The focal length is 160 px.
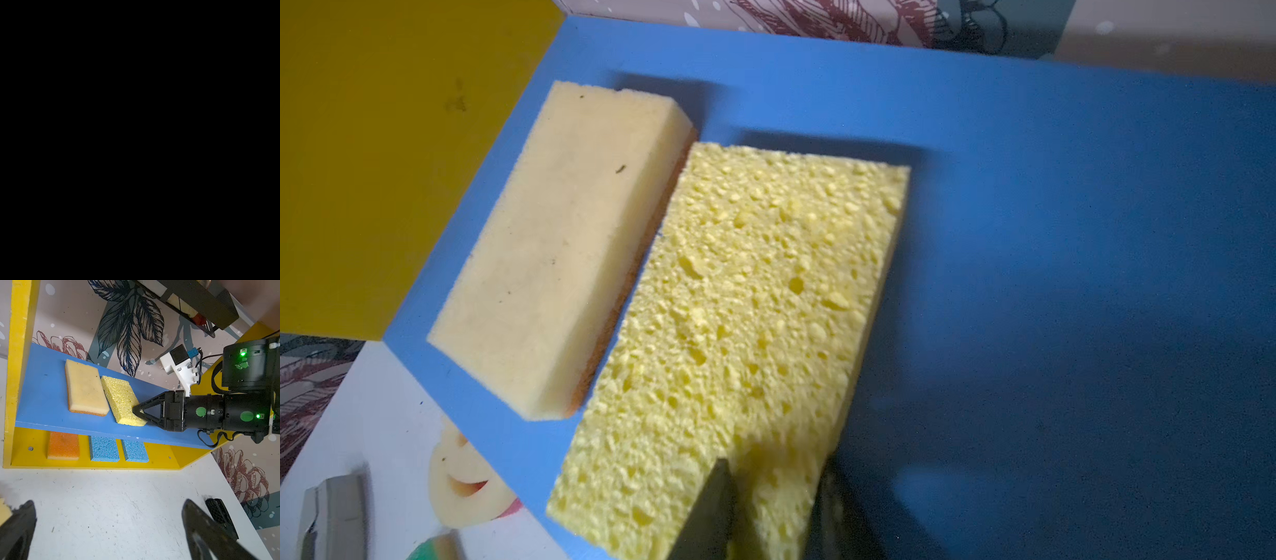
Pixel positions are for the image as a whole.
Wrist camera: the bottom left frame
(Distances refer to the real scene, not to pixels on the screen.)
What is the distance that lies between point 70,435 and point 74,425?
0.126 m

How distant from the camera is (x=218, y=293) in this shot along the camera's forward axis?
478 millimetres

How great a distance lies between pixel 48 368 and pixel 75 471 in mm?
219

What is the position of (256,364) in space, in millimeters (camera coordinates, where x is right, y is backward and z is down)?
(156, -254, -71)

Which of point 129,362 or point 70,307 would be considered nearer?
point 70,307

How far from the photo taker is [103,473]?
0.388m

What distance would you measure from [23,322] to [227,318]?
44.5 cm

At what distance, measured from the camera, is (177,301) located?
1.157 feet

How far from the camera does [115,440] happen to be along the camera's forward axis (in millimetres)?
436

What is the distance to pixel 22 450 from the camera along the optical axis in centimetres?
28.3

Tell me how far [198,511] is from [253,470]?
77.1 centimetres

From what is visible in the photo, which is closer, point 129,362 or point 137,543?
point 137,543

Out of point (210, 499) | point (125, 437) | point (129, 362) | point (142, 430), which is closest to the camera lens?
point (125, 437)

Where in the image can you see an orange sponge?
(63, 446)

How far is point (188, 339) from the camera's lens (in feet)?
2.066

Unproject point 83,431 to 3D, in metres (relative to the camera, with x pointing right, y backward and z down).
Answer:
(-0.095, -0.248, 0.017)

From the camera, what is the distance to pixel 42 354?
0.957 feet

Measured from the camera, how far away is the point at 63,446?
1.068ft
